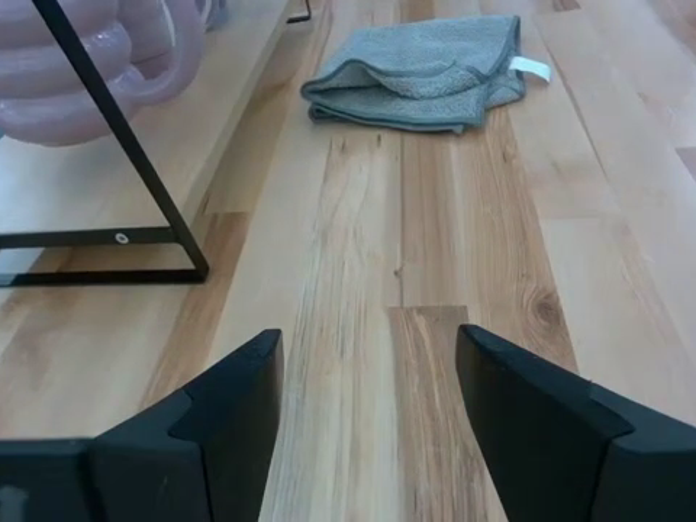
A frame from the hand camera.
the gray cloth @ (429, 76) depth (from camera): 0.366 meters
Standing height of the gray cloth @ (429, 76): 0.039 meters
